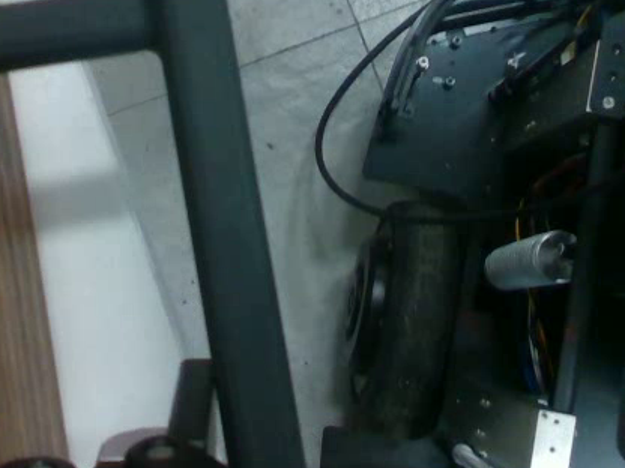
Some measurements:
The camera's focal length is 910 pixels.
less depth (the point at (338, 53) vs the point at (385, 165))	The point at (385, 165).
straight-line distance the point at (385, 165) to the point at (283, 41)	21.0 cm.
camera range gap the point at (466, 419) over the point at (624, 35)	13.9 cm.
